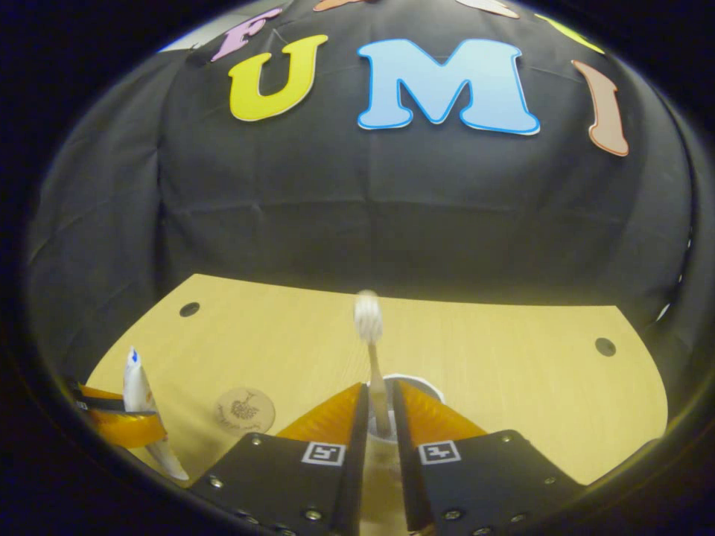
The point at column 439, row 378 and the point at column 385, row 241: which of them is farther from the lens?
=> the point at column 385, row 241
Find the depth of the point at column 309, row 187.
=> 53.2 cm
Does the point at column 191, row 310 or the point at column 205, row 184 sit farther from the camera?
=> the point at column 205, row 184
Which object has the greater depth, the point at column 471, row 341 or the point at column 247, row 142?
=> the point at column 247, row 142
